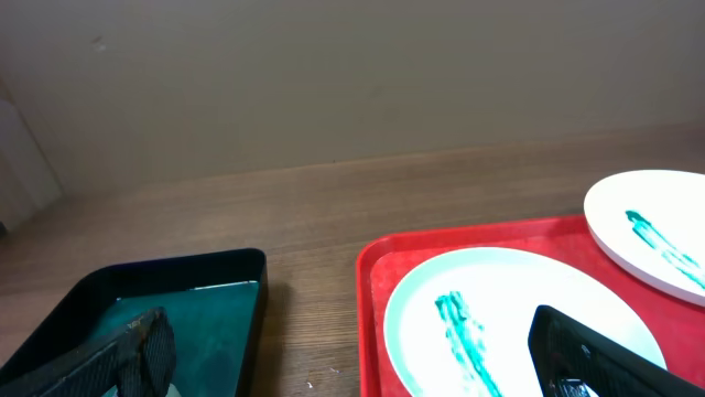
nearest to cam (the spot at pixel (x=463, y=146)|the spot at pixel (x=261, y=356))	The spot at pixel (x=261, y=356).
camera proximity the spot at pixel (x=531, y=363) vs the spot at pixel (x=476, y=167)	The spot at pixel (x=531, y=363).
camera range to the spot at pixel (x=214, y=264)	13.8 inches.
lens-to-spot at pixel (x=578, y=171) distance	19.7 inches.
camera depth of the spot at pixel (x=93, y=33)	20.3 inches.
